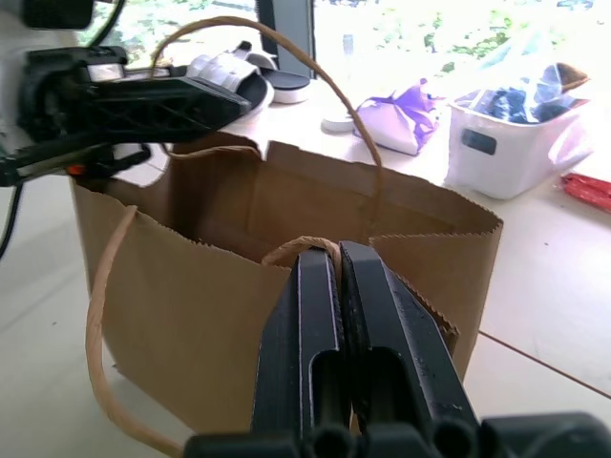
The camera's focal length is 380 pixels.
Of pixel 188,94 and pixel 259,89, the one with the larger depth is pixel 259,89.
The nearer to the camera, of pixel 199,71 and pixel 513,288, is pixel 513,288.
Comparing pixel 71,421 with pixel 247,43, the nearer to the camera is pixel 71,421.
Looking through the camera, pixel 324,306 is about seven centimetres away.
The actual distance between pixel 324,306 and pixel 247,43 is close to sixty-five centimetres.
The distance separating pixel 513,288 and pixel 259,89 is roughly forty-eight centimetres.
